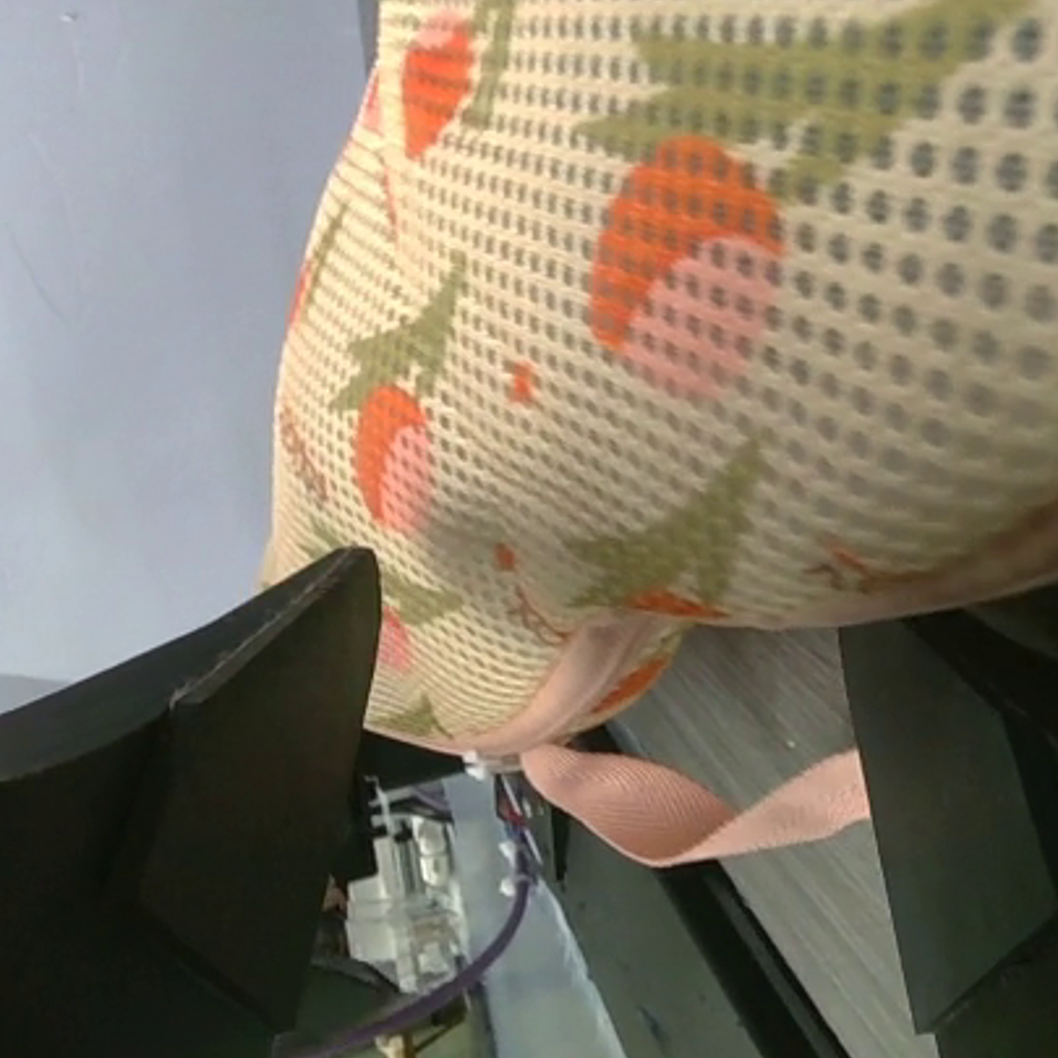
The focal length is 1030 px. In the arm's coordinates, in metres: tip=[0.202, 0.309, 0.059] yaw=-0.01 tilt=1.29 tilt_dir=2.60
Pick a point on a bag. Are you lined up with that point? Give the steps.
Bag: at (829, 225)
Spot straight below the gripper: (603, 582)
Error right in the image ≈ 0.055 m
Error up in the image ≈ 0.059 m
Image right, in the arm's axes = (cos(yaw), sin(yaw)) = (cos(-0.01), sin(-0.01)) = (1.000, -0.010)
Image up, in the arm's axes = (-sin(yaw), cos(yaw)) = (0.010, 1.000)
Move = error right * image right + error up * image up = 0.055 * (1.000, -0.010) + 0.059 * (0.010, 1.000) = (0.056, 0.058) m
Target = tip + move = (0.202, 0.309) + (0.056, 0.058) = (0.258, 0.367) m
Distance to move = sqrt(0.056^2 + 0.058^2) = 0.081 m
Lined up (within 0.02 m)? 0.081 >= 0.02, so no
